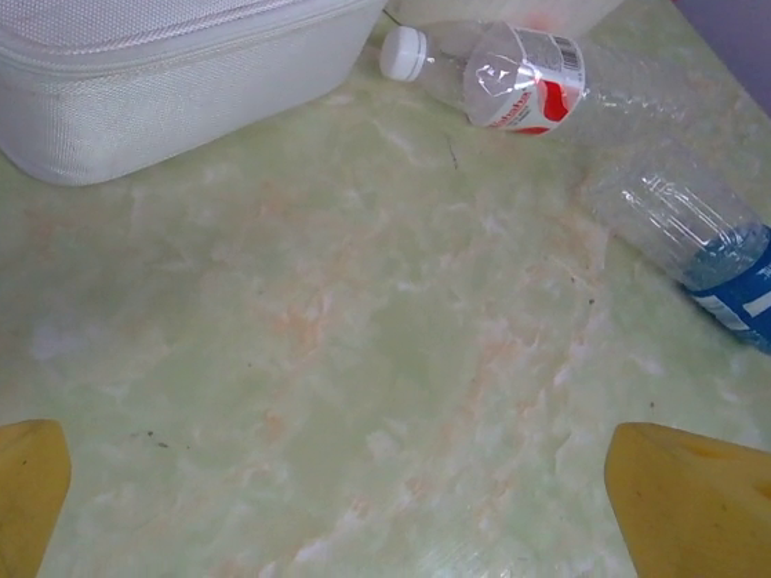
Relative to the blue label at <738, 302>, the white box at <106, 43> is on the left in the image.
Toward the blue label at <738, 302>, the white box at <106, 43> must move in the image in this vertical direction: down.
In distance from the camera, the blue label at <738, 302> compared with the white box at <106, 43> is farther.
